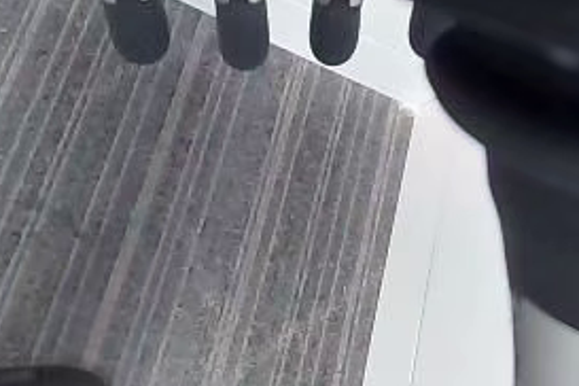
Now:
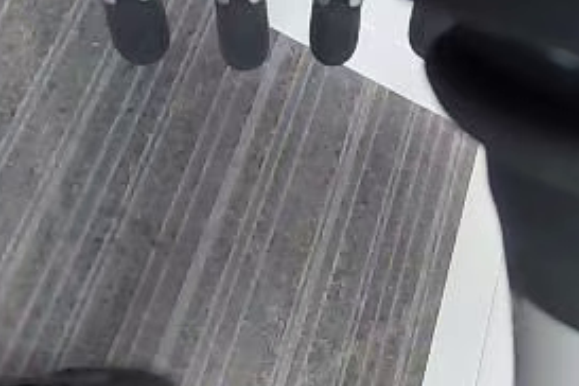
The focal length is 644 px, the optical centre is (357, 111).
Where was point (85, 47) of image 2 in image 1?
out of view
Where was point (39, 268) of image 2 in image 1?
out of view
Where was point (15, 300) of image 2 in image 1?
out of view
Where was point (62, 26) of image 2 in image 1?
out of view
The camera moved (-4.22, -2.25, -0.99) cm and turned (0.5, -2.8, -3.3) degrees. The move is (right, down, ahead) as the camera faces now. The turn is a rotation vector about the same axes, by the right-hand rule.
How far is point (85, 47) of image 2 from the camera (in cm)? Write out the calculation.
In image 1: out of view, so can't triangulate
Depth by eye ≈ 64.5 cm
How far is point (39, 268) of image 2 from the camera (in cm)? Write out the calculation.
In image 1: out of view, so can't triangulate
Depth by eye ≈ 58.3 cm
